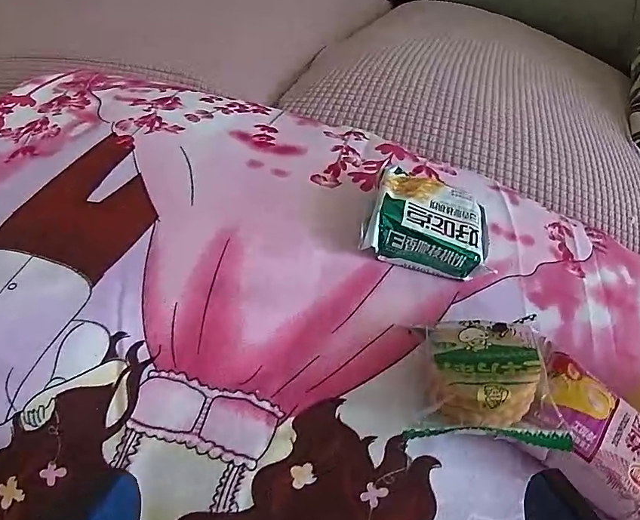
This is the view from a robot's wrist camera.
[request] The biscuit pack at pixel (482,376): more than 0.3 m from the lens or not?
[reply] no
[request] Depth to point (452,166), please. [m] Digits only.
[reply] 0.327
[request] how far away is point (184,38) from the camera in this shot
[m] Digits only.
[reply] 0.451
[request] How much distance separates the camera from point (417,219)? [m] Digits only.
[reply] 0.233
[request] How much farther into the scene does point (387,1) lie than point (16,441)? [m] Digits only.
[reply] 0.613
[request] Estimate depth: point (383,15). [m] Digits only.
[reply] 0.696
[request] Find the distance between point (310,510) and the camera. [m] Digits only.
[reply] 0.155
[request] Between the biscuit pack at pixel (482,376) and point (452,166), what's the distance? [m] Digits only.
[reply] 0.198
